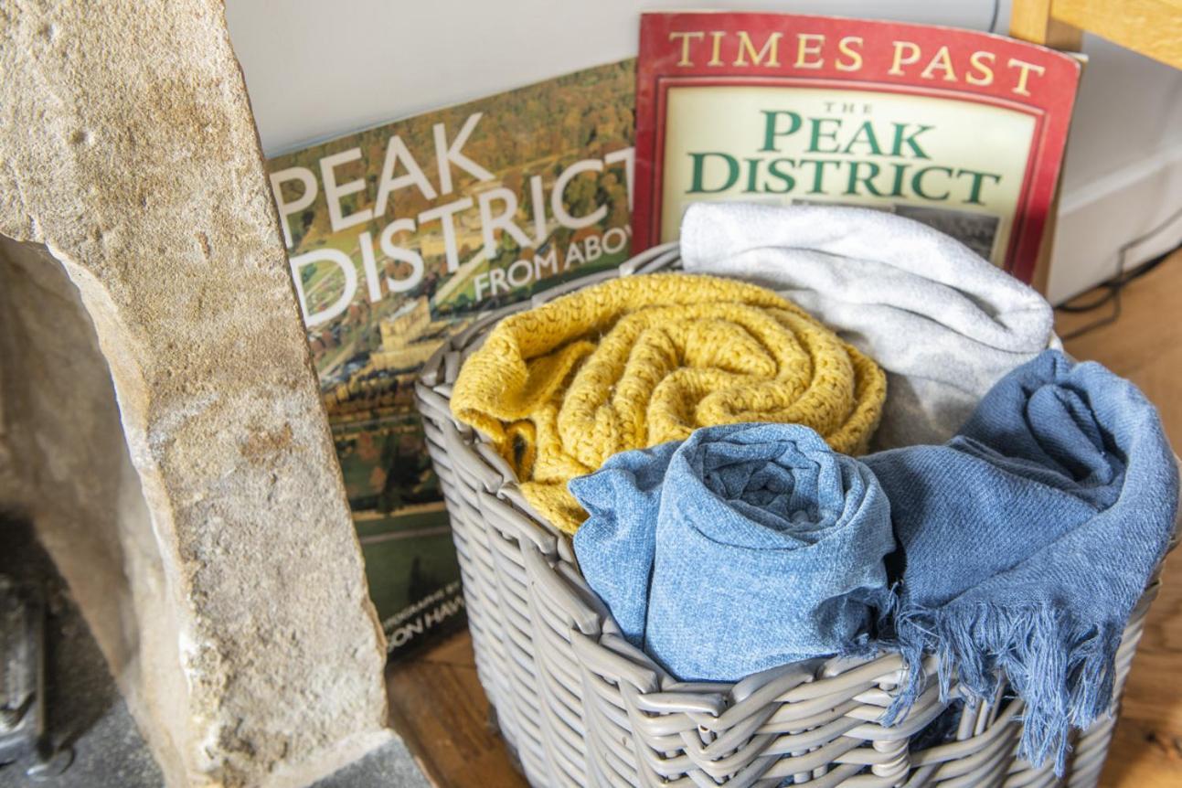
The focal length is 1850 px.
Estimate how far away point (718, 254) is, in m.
0.87
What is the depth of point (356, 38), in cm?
83.6
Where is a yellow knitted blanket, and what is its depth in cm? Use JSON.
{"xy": [654, 376], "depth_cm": 76.7}
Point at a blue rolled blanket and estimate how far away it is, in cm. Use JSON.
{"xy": [738, 549], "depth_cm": 66.0}
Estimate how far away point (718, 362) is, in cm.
78.2
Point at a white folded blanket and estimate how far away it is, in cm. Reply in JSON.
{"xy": [883, 302], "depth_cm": 82.6}
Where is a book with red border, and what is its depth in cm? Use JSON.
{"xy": [859, 72], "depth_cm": 93.0}
